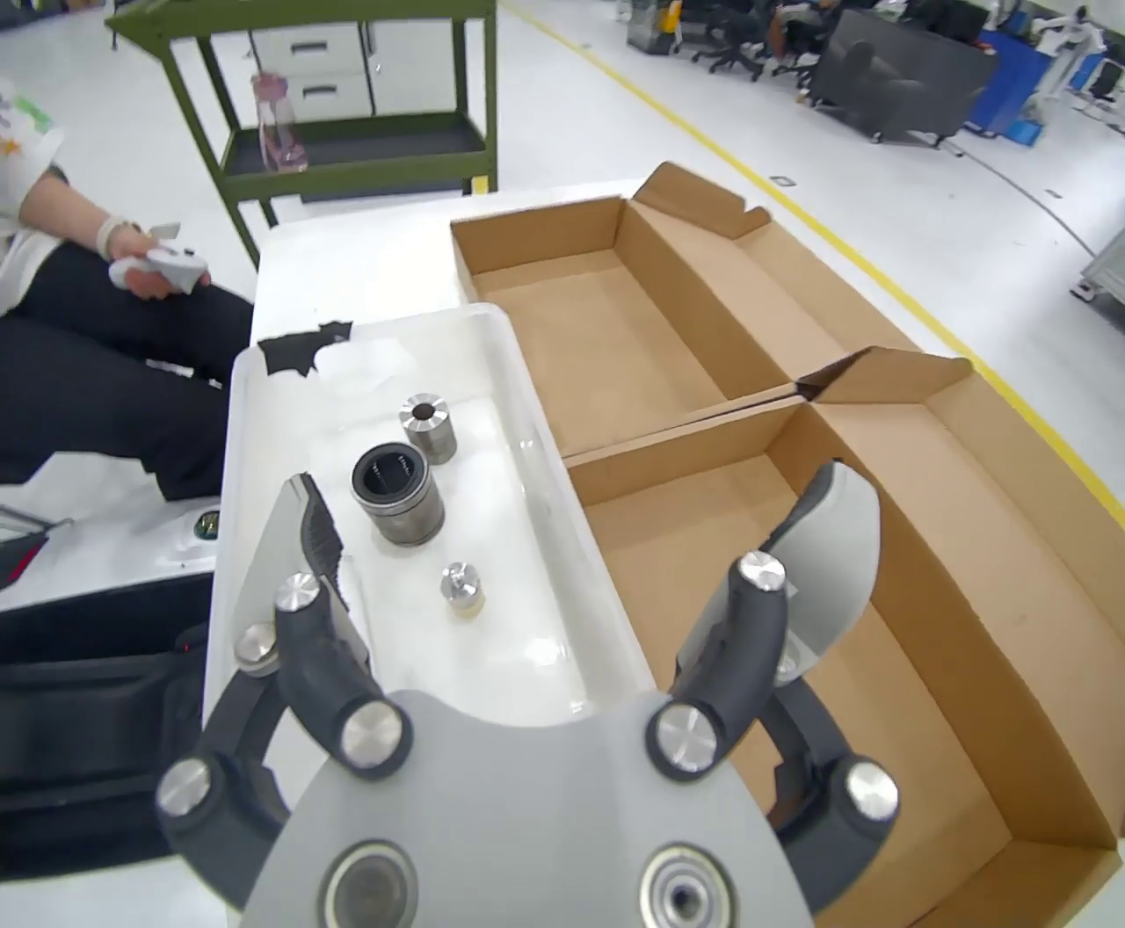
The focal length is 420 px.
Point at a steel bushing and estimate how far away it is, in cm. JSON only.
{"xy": [424, 429], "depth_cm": 32.0}
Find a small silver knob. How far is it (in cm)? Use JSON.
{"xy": [462, 586], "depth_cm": 27.7}
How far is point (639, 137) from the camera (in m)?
2.107
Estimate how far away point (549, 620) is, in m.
0.292
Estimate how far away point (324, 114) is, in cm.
147.0
